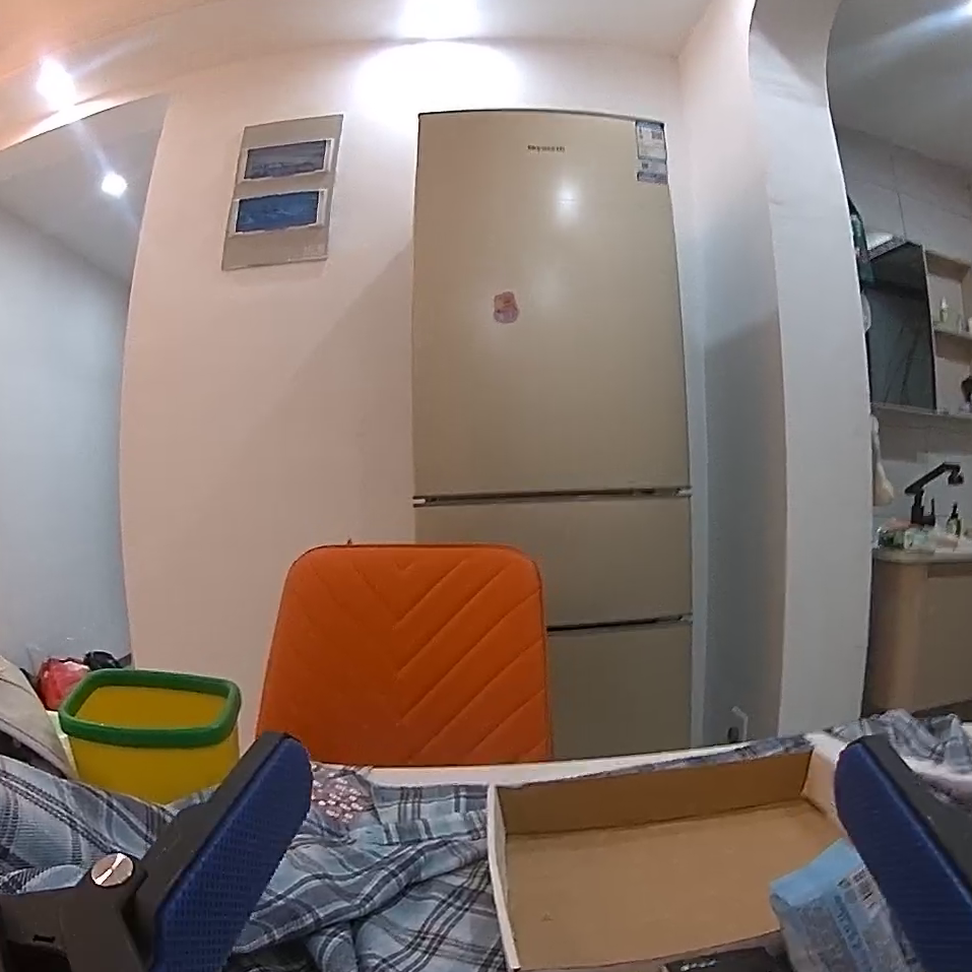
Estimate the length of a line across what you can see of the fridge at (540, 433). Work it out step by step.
Actual size ≈ 50.8 cm
Edges: (415, 435), (687, 432)
Apparent size = √((687 − 415)² + (435 − 432)²) = 272 px
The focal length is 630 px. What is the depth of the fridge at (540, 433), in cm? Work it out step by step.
Depth = focal length × actual size ÷ apparent size = 630 × 50.8 ÷ 272 = 117.7 cm
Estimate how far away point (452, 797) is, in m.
0.441
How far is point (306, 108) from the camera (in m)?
1.411
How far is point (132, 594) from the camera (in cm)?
147.0
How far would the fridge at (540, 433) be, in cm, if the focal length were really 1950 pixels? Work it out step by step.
Depth = focal length × actual size ÷ apparent size = 1950 × 50.8 ÷ 272 = 364.2 cm
